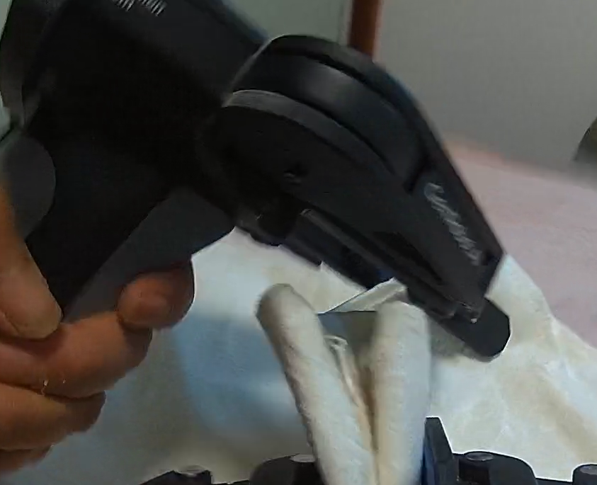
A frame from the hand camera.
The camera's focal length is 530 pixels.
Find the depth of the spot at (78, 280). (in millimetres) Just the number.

124

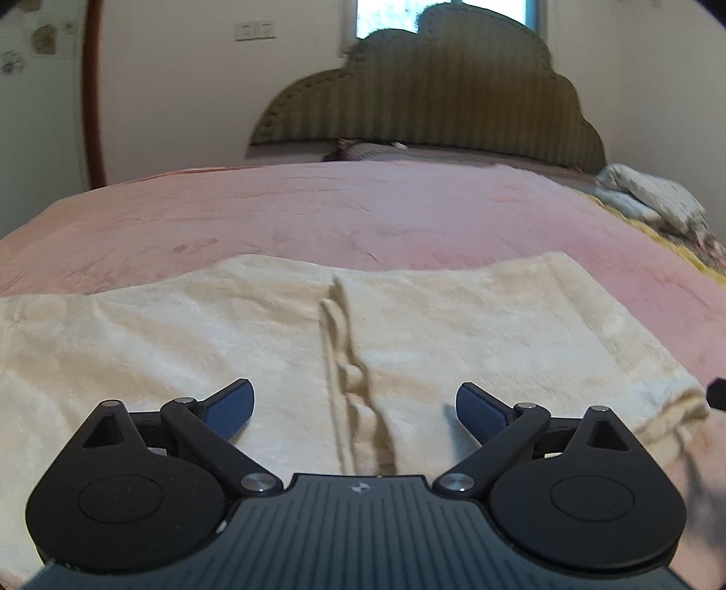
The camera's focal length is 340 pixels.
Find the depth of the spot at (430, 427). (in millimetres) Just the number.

146

